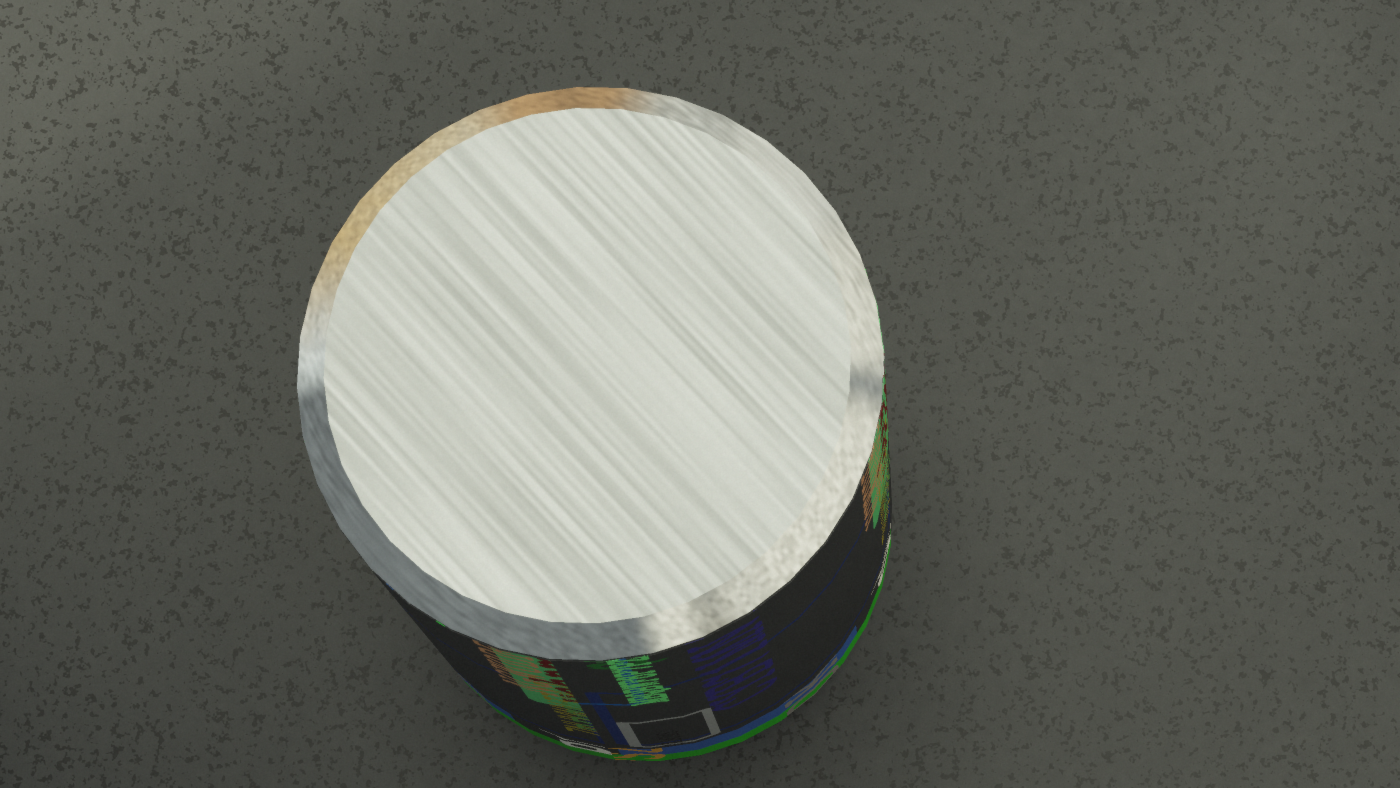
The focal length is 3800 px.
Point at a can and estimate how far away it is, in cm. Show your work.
Position in the image: (607, 417)
Edge pixels: (397, 601), (844, 229)
Apparent span = √((844 − 397)² + (601 − 229)²) = 582 px
Physical span ≈ 7.3 cm
Depth = focal length × physical span ÷ apparent span = 3800 × 7.3 ÷ 582 = 47.7 cm
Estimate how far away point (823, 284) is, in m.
0.473
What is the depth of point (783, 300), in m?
0.473
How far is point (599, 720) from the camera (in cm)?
52.4
